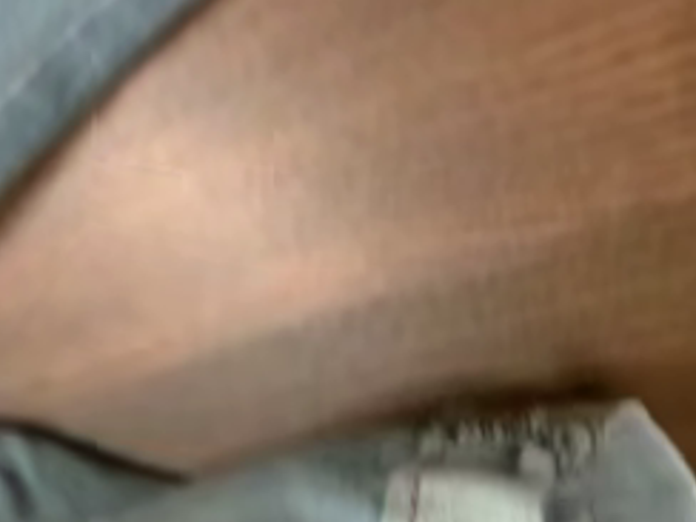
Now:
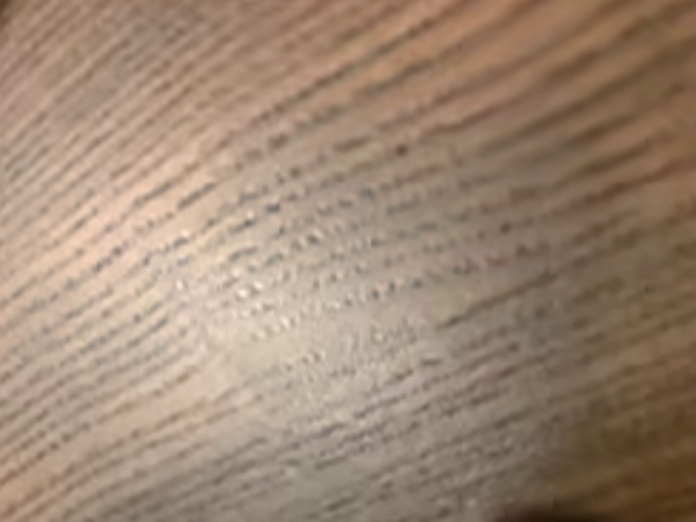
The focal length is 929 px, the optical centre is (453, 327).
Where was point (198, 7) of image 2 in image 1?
[392, 10]
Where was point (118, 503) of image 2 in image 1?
[261, 341]
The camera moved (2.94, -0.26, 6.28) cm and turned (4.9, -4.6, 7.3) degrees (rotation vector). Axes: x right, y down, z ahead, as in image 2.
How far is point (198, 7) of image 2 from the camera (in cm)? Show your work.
Same point in image 1: (392, 10)
Lens distortion: small
Corrected for the turn = (392, 10) rotated by (-4.9, 4.6, -7.3) degrees = (433, 102)
Disparity in x = 433 - 198 = 235 px
Pixels from centre = 433 - 453 = -20 px
Depth = (focal length · move right - pixels from centre · move ahead) / disparity = (929 · 2.94 - (-20) · 6.28) / 235 = (2731.26 - (-125.6)) / 235 = 2856.86 / 235 = 12.2 cm
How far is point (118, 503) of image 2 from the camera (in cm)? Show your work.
Same point in image 1: (261, 341)
Lens distortion: small
Corrected for the turn = (261, 341) rotated by (-4.9, 4.6, -7.3) degrees = (345, 439)
Disparity in x = 345 - 118 = 227 px
Pixels from centre = 345 - 453 = -108 px
Depth = (focal length · move right - pixels from centre · move ahead) / disparity = (929 · 2.94 - (-108) · 6.28) / 227 = (2731.26 - (-678.24)) / 227 = 3409.5 / 227 = 15.0 cm
